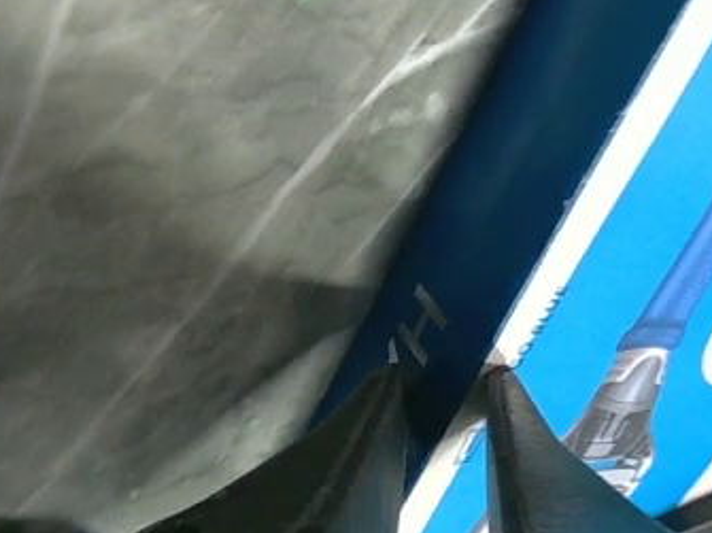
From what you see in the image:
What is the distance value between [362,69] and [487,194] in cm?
3.8

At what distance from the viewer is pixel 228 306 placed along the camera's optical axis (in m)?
0.129

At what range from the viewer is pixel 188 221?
0.364 feet

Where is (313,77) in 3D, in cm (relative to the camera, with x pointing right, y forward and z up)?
(-0.5, 11.3, 2.5)

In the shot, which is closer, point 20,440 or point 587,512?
point 587,512

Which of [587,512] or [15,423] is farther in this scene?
[15,423]

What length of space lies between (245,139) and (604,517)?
0.210 feet

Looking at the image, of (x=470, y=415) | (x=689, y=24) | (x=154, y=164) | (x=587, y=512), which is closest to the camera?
(x=587, y=512)

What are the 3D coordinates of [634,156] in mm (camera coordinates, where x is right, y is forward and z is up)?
(46, 134, 18)

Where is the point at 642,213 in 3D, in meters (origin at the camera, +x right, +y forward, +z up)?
(0.051, 0.143, 0.009)

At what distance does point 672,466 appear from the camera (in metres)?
0.199

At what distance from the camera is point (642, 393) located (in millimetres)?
175

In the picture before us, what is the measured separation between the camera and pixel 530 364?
15.1 cm

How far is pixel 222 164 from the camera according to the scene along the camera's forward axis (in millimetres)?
109

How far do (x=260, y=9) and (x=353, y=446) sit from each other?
53mm

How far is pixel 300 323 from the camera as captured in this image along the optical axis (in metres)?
0.149

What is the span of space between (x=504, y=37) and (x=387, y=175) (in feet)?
0.108

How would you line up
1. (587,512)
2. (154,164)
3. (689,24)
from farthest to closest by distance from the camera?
(689,24) → (154,164) → (587,512)

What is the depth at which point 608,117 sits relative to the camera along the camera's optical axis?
12.9 centimetres

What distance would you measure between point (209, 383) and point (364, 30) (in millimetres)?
61

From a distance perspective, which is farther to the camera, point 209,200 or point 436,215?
point 436,215

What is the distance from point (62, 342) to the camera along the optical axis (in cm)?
10.6

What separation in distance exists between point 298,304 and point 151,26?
2.54 inches
